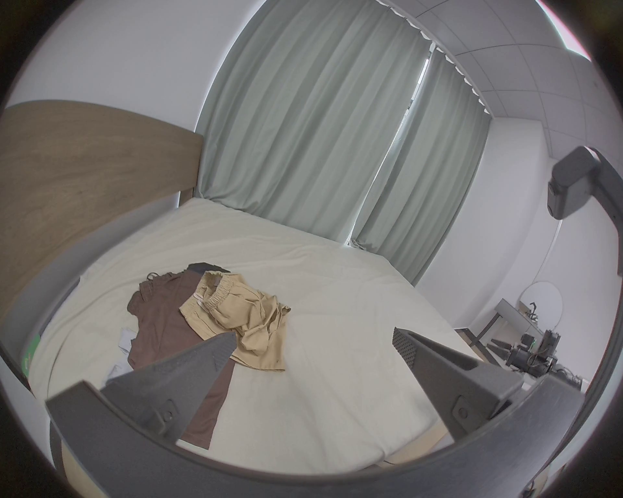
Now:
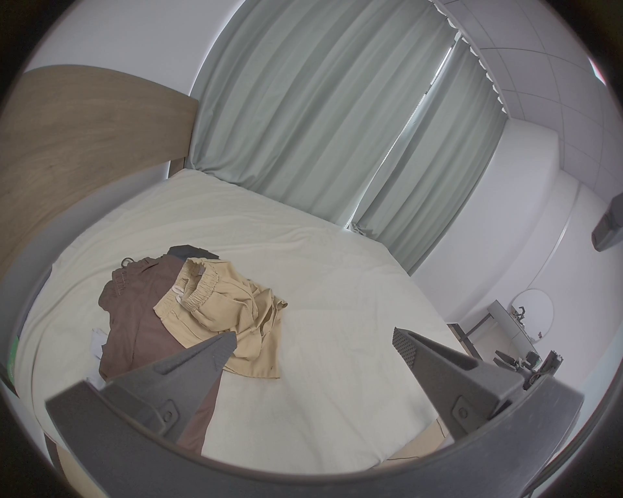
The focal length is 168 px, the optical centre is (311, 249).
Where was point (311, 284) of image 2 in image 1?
[313, 294]
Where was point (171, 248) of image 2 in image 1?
[190, 265]
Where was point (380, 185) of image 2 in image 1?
[375, 200]
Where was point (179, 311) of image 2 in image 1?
[200, 312]
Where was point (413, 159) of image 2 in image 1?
[403, 172]
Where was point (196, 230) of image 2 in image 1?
[209, 250]
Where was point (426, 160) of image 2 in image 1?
[415, 172]
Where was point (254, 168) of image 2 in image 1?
[257, 194]
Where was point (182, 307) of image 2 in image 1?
[202, 308]
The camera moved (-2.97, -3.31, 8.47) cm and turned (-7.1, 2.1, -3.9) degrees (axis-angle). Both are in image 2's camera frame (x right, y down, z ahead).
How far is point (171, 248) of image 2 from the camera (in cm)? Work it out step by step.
Match in image 1: (190, 265)
Lens distortion: too large to triangulate
Depth ≈ 39.3 cm
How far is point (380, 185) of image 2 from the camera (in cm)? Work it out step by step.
Match in image 1: (375, 200)
Lens distortion: too large to triangulate
Depth ≈ 136.8 cm
